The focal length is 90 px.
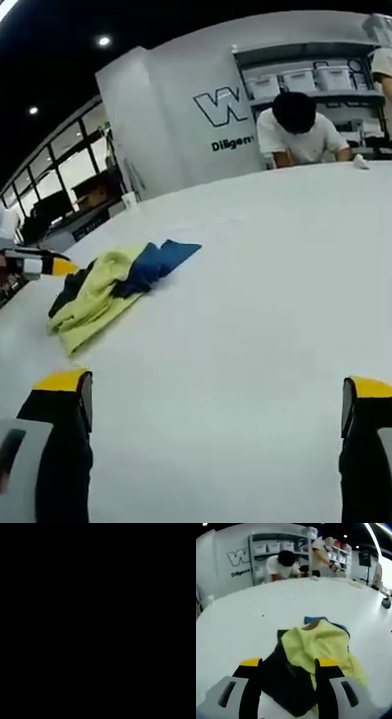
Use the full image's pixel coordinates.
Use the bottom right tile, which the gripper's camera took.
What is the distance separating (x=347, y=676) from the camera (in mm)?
116

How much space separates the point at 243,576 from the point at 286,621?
2379 millimetres

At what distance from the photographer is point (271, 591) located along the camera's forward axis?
56.3cm

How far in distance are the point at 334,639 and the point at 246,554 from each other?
8.644 feet

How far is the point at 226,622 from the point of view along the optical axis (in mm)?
291

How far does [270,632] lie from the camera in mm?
256

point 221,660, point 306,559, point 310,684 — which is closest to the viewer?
point 310,684

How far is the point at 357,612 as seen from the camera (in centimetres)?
35.3

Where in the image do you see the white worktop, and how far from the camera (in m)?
(257, 625), 0.281 m

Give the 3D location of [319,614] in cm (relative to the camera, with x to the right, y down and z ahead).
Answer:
(10.0, -2.5, 32.9)

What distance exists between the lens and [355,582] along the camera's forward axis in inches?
43.92

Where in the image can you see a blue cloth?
(311, 620)

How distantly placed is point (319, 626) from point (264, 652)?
14.8 centimetres

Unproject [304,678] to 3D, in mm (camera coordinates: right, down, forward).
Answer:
(22, 105, 132)

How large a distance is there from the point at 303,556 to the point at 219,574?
2598 millimetres

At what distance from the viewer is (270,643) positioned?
0.222m

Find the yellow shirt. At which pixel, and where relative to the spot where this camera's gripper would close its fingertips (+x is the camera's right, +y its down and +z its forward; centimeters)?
(317,645), offset (5.9, -0.3, 3.6)

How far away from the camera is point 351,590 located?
0.659 metres

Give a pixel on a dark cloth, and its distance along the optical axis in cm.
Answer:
(285, 682), 12.6 cm

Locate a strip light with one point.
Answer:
(373,537)

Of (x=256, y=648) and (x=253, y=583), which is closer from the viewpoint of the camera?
(x=256, y=648)

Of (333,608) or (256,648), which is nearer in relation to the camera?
(256,648)
